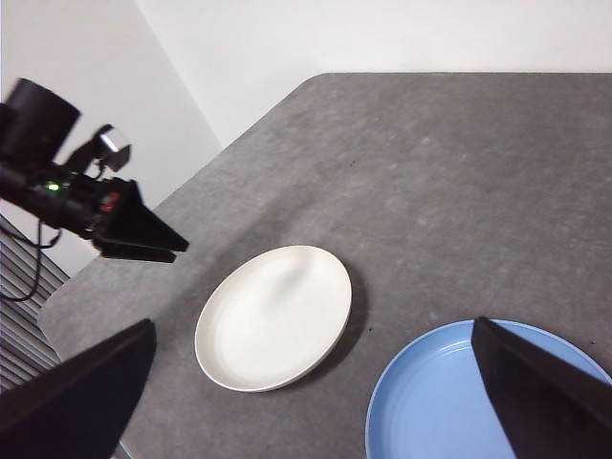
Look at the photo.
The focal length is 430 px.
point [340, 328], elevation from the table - 1.8 cm.
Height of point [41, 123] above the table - 29.8 cm.
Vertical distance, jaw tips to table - 29.4 cm.
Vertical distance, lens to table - 39.2 cm.
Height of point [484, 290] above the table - 0.0 cm.
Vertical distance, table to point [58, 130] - 28.5 cm.
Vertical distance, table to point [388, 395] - 1.6 cm.
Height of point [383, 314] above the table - 0.0 cm.
